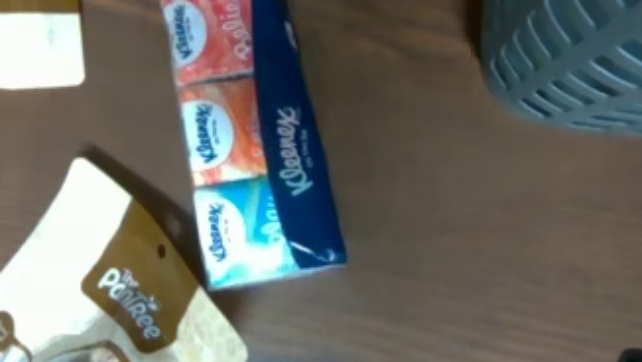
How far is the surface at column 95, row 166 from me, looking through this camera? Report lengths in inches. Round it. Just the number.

15

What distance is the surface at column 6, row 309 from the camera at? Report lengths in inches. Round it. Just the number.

14

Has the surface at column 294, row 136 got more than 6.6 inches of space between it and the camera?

Yes.

